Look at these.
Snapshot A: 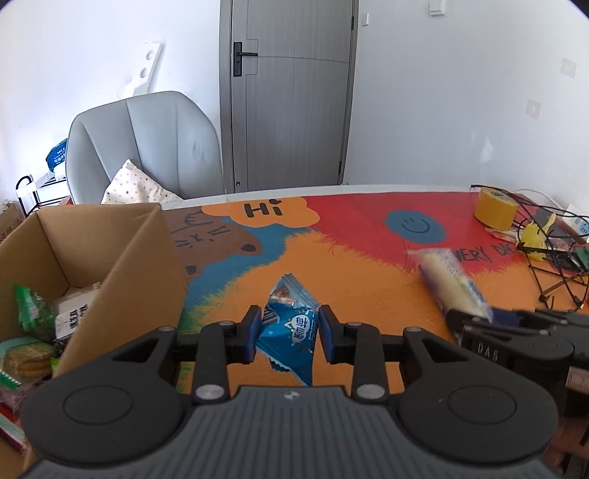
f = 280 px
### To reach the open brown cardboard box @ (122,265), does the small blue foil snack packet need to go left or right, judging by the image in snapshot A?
left

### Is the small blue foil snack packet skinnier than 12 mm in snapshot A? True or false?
False.

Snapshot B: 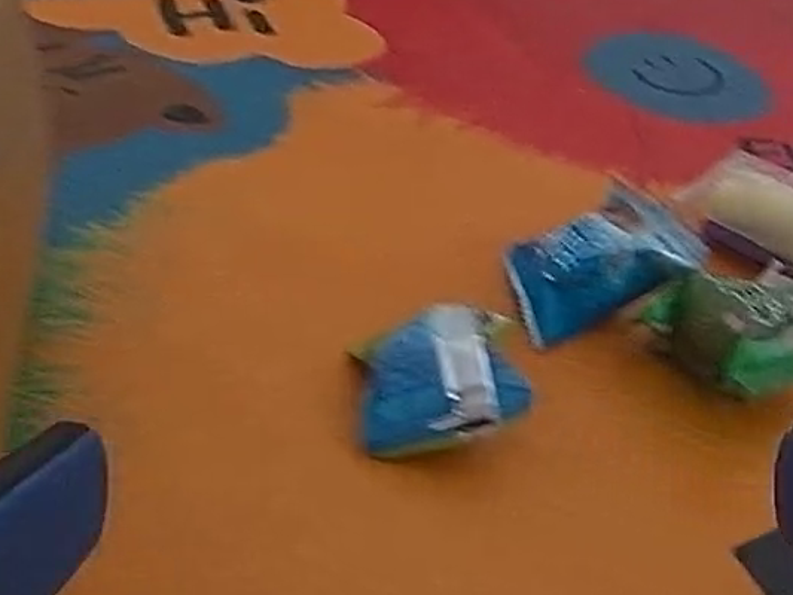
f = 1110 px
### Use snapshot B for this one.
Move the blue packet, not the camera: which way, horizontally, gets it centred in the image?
left

